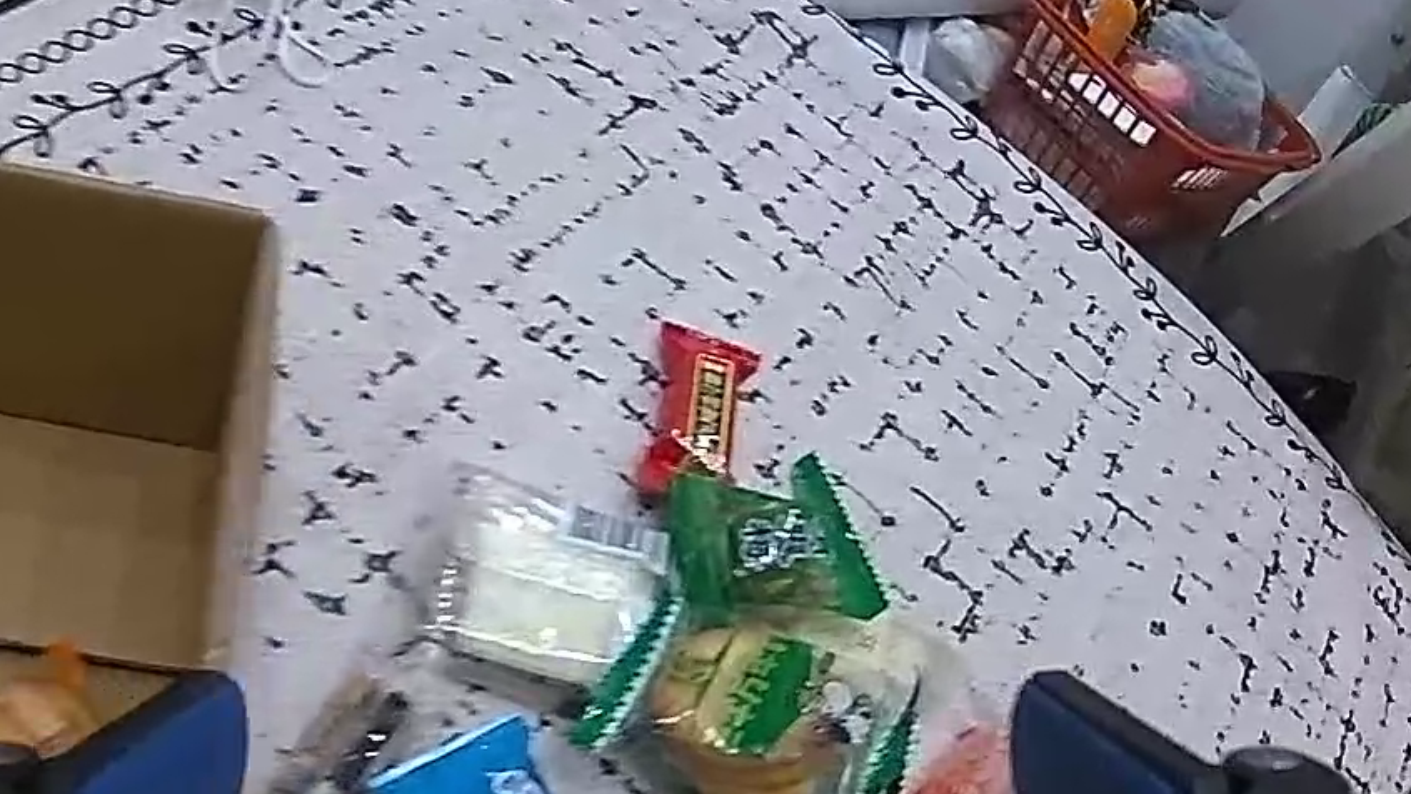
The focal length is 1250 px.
Which way, right or left in the camera's view, would the green packet at (x=774, y=546) move if kicked on the side turned away from the white cake at (x=539, y=592)? Answer: left
Sliding the camera sideways to get the orange basket at (x=1138, y=110) out of the shot quickest, which way should it move, left or right? Answer: left
To widen the gap between the white cake at (x=539, y=592) and the green packet at (x=774, y=546) by moving only the green packet at (x=774, y=546), should it be shoved left or right in the image? Answer: right
Starting at the middle of the photo, does the path to the orange basket at (x=1138, y=110) head towards or away from the left border? Answer: away from
